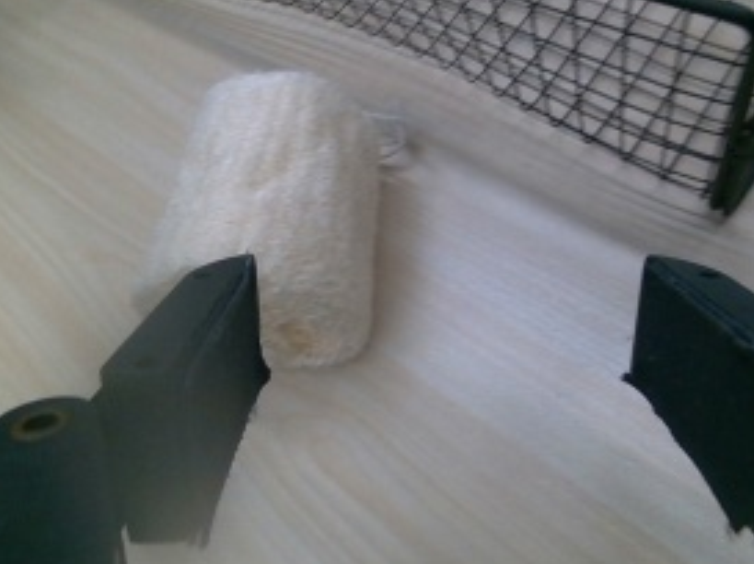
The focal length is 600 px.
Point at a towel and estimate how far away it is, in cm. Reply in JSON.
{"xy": [283, 219], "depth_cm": 16.0}
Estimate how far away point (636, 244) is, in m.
0.180
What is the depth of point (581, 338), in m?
0.173
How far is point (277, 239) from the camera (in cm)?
15.7
